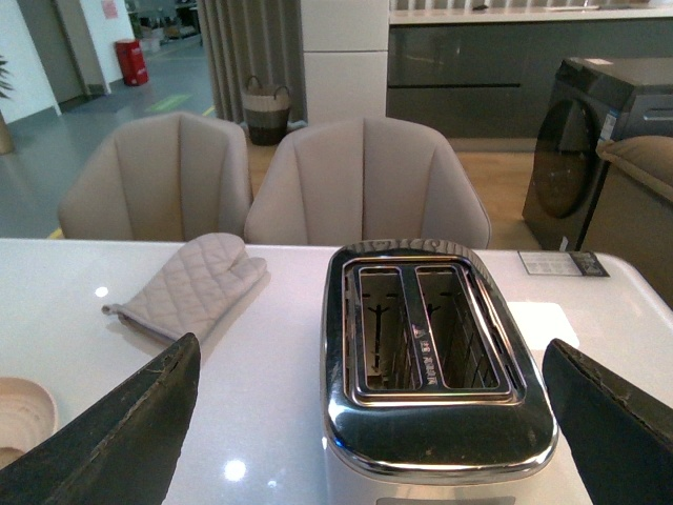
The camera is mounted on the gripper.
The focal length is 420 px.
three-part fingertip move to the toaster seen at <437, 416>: right by 0.055 m; down by 0.147 m; forward by 0.101 m
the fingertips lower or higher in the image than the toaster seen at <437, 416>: higher
